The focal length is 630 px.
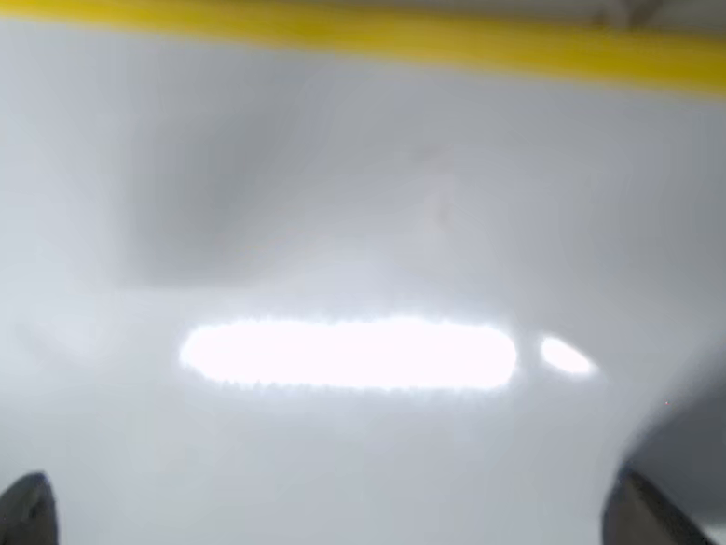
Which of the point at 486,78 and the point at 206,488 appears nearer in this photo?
the point at 486,78

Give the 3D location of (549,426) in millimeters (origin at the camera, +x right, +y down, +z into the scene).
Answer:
(29, 22, 106)

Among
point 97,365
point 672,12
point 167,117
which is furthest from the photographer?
point 97,365

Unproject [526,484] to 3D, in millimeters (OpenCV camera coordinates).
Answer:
(27, 32, 114)

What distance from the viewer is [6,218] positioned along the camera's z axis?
120mm

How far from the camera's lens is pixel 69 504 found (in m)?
0.16

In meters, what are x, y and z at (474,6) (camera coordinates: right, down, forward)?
(0.014, -0.032, 0.077)

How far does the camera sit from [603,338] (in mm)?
95

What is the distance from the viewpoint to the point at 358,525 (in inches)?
5.24

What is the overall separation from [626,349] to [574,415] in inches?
0.56

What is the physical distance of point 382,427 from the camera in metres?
0.12

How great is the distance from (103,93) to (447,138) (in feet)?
0.19

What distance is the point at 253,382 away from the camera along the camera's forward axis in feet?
0.40

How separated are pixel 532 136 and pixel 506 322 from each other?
0.093ft

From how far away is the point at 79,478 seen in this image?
0.15 meters

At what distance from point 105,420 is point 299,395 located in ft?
0.16

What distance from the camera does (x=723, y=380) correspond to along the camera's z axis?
0.09m

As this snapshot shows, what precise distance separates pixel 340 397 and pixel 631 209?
0.192 feet

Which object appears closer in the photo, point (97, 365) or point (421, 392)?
point (421, 392)

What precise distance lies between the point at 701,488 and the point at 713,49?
0.203 feet

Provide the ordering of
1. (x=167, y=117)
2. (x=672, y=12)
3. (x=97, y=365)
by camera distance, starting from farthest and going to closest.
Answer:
(x=97, y=365) → (x=167, y=117) → (x=672, y=12)

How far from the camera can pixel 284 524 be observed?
140mm

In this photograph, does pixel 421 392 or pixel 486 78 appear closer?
pixel 486 78
